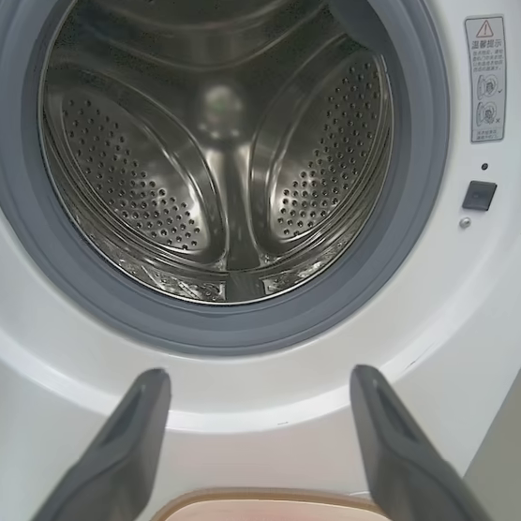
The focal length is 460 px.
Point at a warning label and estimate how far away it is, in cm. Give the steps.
Pixel: (485, 27)
Opposite edges: (484, 17), (490, 140)
Size in the image = √((490 - 484)² + (140 - 17)²) = 123 px
Physical size ≈ 8.3 cm
Distance = focal length × physical size / size in the image = 460 × 8.3 / 123 = 31.0 cm
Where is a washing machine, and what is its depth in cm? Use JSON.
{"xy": [31, 188], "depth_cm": 33.8}
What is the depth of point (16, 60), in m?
0.29
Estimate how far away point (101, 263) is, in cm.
40.2
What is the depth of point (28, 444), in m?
0.45
